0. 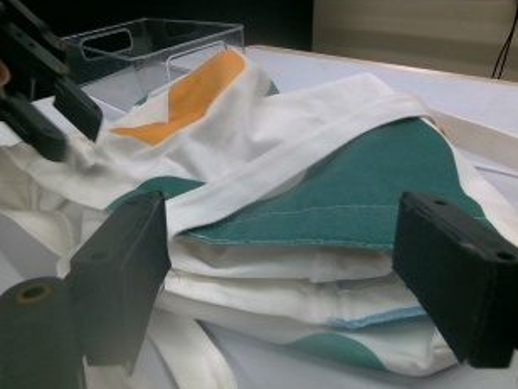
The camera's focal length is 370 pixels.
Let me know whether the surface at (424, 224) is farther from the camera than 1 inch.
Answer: yes
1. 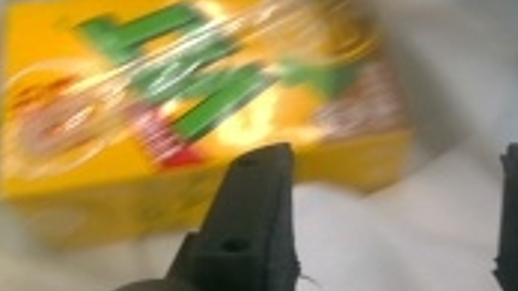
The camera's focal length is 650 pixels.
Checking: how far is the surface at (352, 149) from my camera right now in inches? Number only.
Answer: 6.6
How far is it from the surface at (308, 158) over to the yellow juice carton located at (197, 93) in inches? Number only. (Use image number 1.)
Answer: 1.4
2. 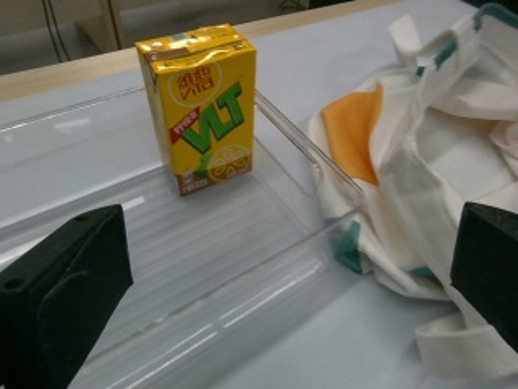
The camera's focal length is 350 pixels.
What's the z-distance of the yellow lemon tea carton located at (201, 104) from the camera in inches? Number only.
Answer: 8.9
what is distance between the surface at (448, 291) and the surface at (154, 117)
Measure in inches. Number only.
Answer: 8.8
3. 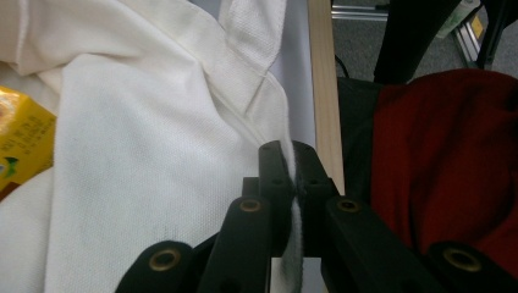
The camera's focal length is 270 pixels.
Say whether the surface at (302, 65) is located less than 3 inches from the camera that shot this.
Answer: no
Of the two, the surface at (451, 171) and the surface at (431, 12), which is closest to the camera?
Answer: surface at (451, 171)
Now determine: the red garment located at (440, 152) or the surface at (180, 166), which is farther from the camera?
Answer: red garment located at (440, 152)
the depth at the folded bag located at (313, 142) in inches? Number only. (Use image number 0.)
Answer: 8.7
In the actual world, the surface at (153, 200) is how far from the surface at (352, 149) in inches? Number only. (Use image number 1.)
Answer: 2.2
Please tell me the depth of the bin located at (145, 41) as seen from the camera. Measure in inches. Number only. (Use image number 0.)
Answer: 26.9
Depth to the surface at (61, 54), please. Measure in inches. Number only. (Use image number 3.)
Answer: 6.7
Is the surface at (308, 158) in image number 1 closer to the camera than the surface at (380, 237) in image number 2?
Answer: yes
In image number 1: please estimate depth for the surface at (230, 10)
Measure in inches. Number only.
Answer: 7.5
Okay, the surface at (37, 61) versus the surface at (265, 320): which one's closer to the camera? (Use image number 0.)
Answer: surface at (265, 320)
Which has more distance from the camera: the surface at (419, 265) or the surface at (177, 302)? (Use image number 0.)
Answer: surface at (177, 302)
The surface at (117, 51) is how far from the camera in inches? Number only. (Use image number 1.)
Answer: 7.3
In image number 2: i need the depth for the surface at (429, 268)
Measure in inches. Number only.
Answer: 8.5
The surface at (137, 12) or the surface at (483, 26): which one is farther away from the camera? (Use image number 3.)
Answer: surface at (483, 26)
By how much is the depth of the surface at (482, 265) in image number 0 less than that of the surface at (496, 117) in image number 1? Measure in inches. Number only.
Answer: 4.0
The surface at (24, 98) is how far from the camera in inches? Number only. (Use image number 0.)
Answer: 8.1
